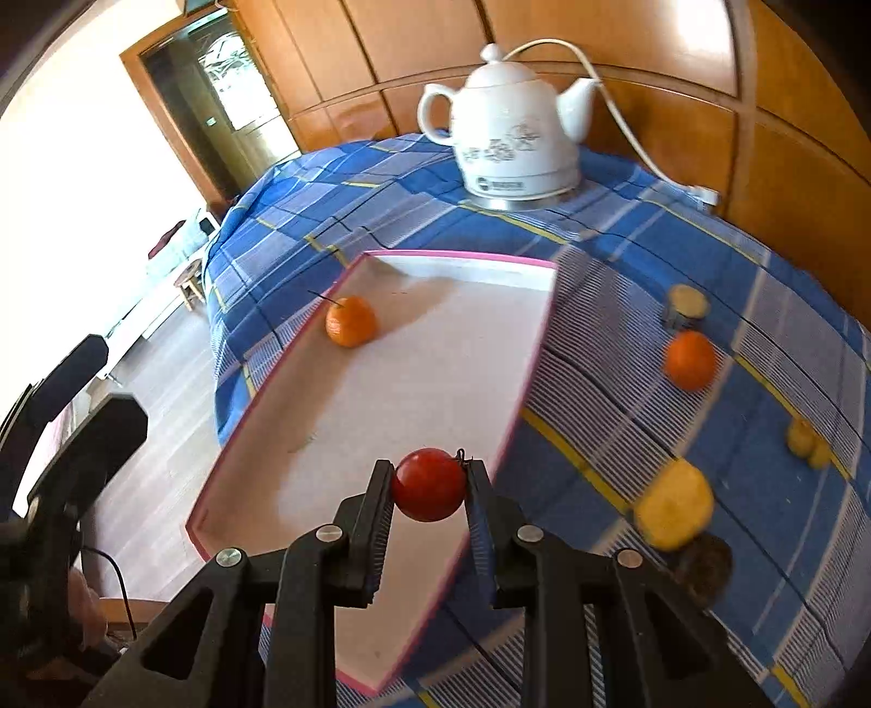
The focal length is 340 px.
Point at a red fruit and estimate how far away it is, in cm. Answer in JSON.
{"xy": [429, 484], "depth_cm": 10.4}
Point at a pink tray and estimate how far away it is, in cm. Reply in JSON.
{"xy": [380, 255], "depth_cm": 30.2}
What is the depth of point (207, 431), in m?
1.078
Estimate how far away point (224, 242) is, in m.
0.623
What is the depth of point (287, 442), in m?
0.239
